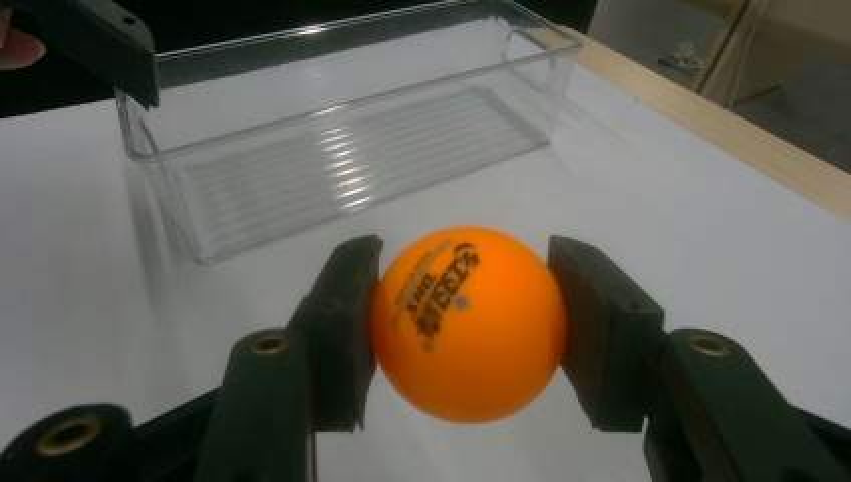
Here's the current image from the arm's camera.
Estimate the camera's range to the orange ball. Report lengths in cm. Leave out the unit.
7.4
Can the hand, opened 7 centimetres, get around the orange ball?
Yes
